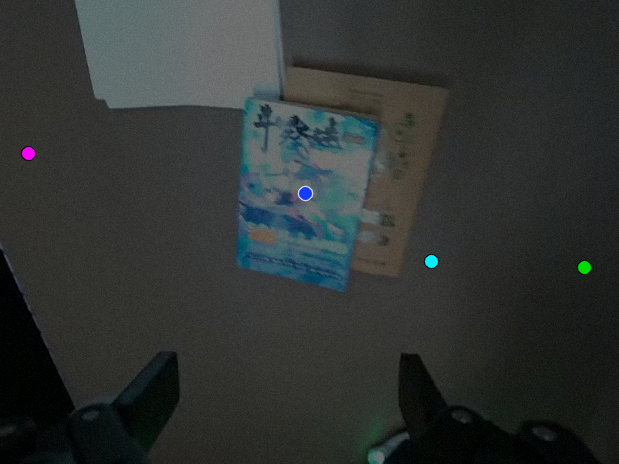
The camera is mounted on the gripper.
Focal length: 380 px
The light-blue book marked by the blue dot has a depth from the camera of 43 cm.
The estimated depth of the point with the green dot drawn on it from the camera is 46 cm.
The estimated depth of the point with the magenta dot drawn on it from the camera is 49 cm.
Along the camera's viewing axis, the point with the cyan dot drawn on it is 48 cm out.
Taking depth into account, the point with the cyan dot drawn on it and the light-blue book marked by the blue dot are 19 cm apart.
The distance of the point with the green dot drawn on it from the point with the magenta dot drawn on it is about 73 cm.
